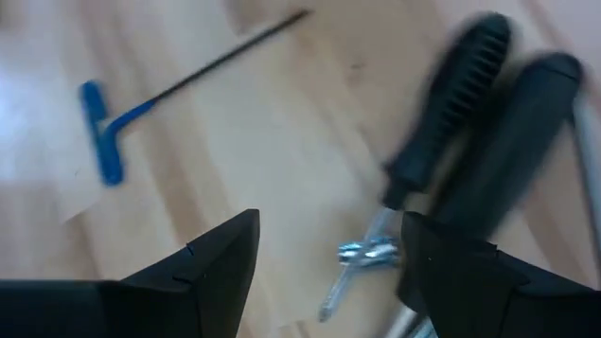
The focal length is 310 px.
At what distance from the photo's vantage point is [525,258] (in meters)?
0.133

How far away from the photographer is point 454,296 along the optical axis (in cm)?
7.4

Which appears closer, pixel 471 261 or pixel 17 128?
pixel 471 261

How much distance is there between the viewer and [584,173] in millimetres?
129

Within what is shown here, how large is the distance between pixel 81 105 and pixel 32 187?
7.8cm

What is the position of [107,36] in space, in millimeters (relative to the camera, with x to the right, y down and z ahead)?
(-141, -97, 224)

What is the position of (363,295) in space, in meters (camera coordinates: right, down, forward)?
(0.032, 0.064, 0.154)

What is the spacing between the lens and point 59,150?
0.759 feet

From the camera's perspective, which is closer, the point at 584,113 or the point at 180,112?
the point at 584,113

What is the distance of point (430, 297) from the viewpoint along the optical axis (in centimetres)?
8.6

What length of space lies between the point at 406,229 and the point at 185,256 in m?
0.069

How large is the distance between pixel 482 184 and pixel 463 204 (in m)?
0.011

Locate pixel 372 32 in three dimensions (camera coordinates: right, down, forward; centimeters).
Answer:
(3.8, -7.3, 16.3)

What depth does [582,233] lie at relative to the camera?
128 mm

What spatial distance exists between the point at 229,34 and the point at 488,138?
156 millimetres

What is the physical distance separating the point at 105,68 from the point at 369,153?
0.199 meters

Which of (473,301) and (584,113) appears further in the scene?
(584,113)

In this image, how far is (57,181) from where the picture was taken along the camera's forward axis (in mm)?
230

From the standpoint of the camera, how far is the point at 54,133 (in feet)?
0.769

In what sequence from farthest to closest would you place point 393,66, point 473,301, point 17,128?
1. point 17,128
2. point 393,66
3. point 473,301

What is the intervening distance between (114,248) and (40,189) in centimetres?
8.8

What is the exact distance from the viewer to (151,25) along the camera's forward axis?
21.1 cm

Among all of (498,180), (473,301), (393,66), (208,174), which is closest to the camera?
(473,301)
